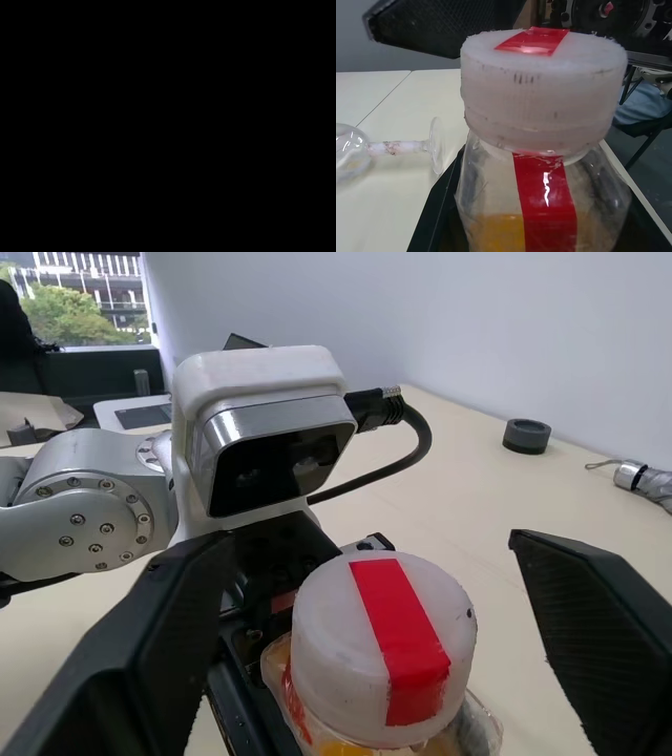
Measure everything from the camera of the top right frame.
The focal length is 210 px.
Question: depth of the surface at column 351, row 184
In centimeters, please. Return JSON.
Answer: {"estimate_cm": 23.8}

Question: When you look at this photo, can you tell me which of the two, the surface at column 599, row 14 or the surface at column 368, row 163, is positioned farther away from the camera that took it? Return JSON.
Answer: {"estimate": "surface at column 368, row 163"}

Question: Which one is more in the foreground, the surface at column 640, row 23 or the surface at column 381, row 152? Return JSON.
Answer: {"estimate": "surface at column 640, row 23"}

